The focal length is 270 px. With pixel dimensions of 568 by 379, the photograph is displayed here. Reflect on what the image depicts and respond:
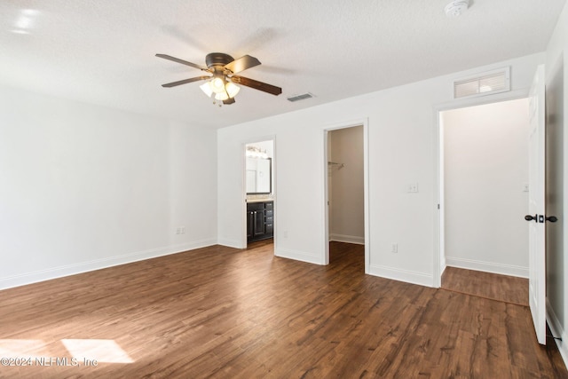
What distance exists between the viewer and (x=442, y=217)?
369 cm

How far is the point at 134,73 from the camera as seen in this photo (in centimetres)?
291

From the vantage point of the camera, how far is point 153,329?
229 centimetres

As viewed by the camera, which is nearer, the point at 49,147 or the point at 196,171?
the point at 49,147

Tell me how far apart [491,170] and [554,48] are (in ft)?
6.03

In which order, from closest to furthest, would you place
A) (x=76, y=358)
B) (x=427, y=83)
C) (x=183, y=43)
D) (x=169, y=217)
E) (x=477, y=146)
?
(x=76, y=358) < (x=183, y=43) < (x=427, y=83) < (x=477, y=146) < (x=169, y=217)

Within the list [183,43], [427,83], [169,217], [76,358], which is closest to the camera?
[76,358]

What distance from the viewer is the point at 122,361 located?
6.13 feet

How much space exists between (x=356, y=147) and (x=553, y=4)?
12.6 feet

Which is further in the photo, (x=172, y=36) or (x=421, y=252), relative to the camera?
(x=421, y=252)

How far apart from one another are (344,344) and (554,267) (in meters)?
1.88

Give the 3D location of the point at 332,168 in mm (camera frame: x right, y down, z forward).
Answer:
(1082, -476, 5992)

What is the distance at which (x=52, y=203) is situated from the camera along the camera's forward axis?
367 centimetres

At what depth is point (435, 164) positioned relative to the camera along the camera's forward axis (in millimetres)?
3148

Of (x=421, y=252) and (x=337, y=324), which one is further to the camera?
(x=421, y=252)

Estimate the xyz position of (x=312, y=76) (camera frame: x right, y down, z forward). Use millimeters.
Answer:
(330, -1289, 3064)

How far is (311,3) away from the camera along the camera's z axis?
183 centimetres

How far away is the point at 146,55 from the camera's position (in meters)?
2.53

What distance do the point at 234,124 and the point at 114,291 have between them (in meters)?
3.51

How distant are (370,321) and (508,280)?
7.52ft

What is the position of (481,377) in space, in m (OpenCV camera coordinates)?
(1.23, 1.18, 1.67)

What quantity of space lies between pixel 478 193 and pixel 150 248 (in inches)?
206

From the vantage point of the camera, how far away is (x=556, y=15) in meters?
1.97
